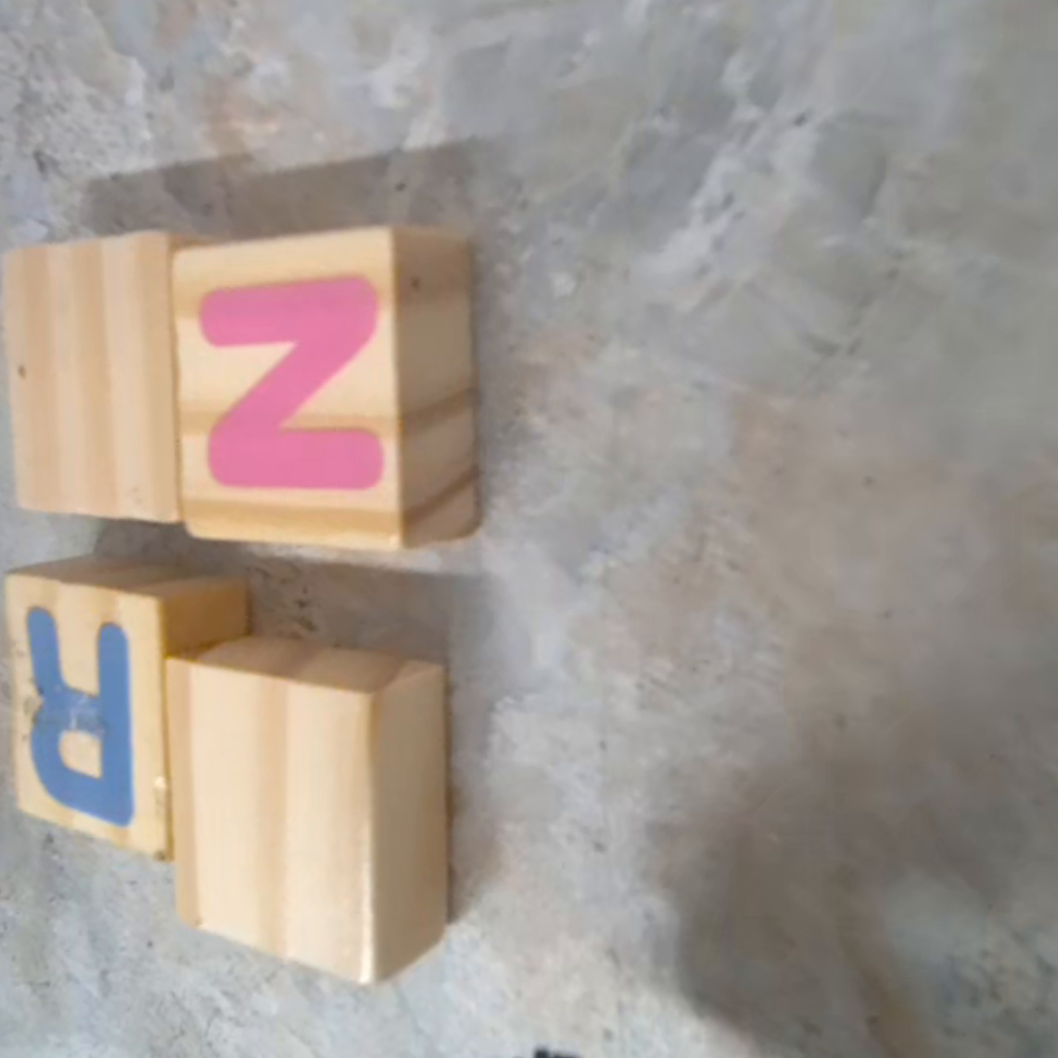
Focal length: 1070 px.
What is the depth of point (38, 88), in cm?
14.5
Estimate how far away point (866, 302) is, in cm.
9.3
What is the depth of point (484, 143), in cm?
11.1
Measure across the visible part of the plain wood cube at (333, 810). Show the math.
Actual span ≈ 3.3 cm
Opposite edges: (172, 810), (448, 810)
Span in the image = 448 - 172 = 276 px
